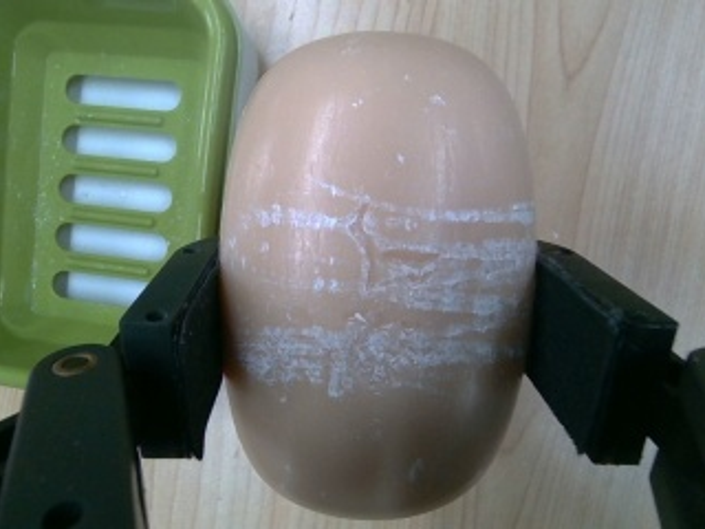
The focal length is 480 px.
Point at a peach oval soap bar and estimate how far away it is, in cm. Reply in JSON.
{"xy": [373, 166], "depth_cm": 7.4}
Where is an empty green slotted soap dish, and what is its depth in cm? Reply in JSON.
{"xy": [76, 166], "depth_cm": 16.0}
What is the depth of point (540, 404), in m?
0.163
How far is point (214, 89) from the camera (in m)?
0.133
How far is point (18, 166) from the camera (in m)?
0.160
